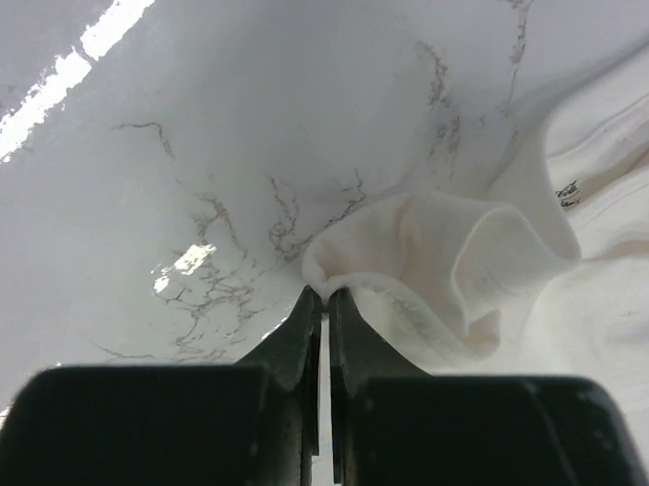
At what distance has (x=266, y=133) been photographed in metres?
0.122

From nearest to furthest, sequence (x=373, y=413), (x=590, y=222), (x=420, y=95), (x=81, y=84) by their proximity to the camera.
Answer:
(x=373, y=413)
(x=81, y=84)
(x=420, y=95)
(x=590, y=222)

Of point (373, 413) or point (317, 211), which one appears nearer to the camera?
point (373, 413)

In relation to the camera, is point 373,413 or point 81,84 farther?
point 81,84

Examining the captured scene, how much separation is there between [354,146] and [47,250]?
0.329 ft

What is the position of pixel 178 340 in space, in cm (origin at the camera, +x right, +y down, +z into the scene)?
(-5.6, 3.7, 15.8)

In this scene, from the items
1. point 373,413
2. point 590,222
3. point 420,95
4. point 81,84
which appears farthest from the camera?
point 590,222

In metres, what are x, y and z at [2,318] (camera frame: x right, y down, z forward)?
(-0.105, 0.025, 0.134)

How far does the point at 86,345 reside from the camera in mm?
149

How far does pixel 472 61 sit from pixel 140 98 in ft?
0.322

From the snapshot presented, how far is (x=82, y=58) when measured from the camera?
0.101m

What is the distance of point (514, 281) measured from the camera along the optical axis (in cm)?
15.1

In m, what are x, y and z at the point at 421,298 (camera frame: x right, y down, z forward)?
(0.035, 0.020, 0.146)

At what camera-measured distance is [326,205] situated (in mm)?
141

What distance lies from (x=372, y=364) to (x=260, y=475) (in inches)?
1.81

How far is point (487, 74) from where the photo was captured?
13.0cm

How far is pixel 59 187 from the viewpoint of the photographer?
0.116 m

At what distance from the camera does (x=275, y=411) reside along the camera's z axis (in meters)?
0.042

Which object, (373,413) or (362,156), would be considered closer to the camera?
(373,413)

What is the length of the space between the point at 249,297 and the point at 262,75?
0.079 m

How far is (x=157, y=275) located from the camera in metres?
0.140

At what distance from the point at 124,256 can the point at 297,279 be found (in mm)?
60

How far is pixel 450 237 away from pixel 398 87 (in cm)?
5.3
